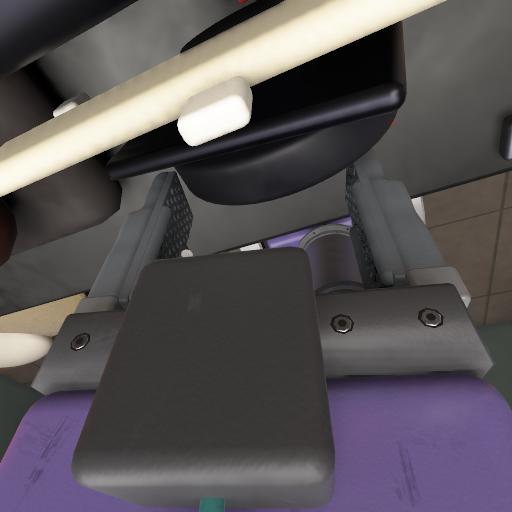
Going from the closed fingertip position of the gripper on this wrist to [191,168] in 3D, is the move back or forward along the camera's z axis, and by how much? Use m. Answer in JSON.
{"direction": "back", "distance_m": 0.031}

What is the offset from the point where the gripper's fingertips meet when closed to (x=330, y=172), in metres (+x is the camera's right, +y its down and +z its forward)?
(0.023, 0.005, -0.041)

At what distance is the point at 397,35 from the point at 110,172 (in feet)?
0.360

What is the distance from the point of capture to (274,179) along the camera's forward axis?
0.371 feet

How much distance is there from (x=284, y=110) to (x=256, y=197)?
0.035 m

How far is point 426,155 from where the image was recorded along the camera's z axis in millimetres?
300

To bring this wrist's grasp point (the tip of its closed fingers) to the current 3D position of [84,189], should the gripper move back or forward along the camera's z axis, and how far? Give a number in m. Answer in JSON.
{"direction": "forward", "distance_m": 0.119}

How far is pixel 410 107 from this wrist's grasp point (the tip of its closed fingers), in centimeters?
19.3

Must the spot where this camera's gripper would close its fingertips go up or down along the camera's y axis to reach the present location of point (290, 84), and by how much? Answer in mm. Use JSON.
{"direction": "up", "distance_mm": 22}

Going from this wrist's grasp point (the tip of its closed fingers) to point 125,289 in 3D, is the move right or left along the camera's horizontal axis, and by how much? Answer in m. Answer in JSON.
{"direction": "left", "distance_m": 0.044}

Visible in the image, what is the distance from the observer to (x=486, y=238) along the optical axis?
1.402 metres

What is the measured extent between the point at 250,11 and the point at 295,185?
7.3 centimetres

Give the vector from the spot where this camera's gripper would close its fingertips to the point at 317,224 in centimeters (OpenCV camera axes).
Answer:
(6.6, -0.1, 20.9)

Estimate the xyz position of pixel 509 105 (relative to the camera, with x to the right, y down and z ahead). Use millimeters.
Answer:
(210, -124, 266)

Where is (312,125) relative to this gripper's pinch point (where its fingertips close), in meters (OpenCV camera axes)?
(0.012, -0.002, -0.064)

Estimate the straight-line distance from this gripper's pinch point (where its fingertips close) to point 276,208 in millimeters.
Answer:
195

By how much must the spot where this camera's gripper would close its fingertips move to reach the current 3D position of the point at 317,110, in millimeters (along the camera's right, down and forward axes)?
(13, -5, -67)

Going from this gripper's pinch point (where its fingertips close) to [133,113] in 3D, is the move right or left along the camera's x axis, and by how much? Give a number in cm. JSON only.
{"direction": "left", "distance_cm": 3.0}

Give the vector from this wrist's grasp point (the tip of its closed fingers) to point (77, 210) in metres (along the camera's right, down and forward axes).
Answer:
(-0.159, -0.005, 0.126)

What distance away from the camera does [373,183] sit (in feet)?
0.381
